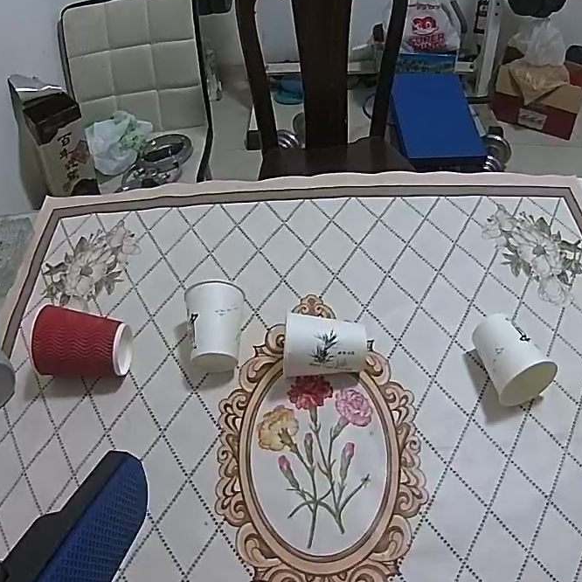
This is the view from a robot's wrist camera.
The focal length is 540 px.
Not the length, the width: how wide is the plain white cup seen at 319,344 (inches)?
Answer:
2.2 in
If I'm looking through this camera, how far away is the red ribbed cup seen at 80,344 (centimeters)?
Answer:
53.1 cm
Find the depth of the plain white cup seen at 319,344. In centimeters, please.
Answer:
55.5 cm
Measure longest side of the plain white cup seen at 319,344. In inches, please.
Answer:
3.5 in
